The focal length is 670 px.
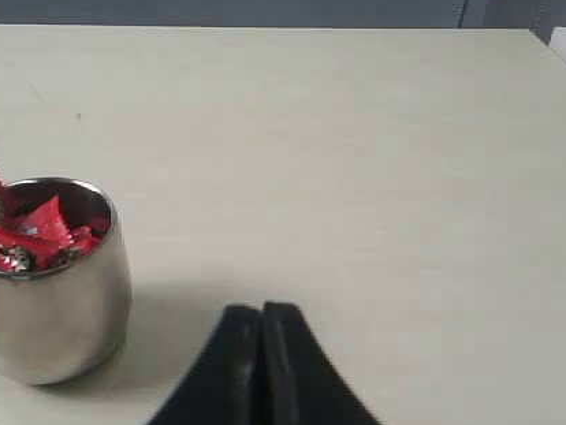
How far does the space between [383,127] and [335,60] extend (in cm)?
12.2

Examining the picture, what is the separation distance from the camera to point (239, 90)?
553 mm

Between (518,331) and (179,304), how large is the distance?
0.585 ft

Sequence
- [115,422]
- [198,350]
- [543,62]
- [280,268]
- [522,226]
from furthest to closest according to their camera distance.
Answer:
[543,62]
[522,226]
[280,268]
[198,350]
[115,422]

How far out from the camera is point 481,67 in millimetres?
620

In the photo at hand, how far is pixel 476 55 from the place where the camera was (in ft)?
2.104

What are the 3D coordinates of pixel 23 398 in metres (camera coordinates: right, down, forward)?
(-0.117, 0.083, 0.308)

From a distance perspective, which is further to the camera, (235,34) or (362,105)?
(235,34)

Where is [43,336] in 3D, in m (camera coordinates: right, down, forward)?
(-0.099, 0.051, 0.280)

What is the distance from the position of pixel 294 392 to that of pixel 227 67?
0.524 meters

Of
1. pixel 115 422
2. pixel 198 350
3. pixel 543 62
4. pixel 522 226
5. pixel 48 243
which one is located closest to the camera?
pixel 48 243

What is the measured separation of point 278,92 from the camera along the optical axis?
1.822ft

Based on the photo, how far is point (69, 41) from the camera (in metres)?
0.609

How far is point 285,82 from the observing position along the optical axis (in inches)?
22.52

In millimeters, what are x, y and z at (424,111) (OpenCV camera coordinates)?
(115, -82, 546)

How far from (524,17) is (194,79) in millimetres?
643

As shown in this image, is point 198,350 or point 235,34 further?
point 235,34

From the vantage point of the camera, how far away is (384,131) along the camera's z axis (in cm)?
51.6

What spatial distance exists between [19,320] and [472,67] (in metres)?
0.477

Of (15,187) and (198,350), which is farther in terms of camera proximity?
(198,350)

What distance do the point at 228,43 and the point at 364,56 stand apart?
0.420ft

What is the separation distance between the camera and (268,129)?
1.668ft

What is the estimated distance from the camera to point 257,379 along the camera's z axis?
0.303 ft
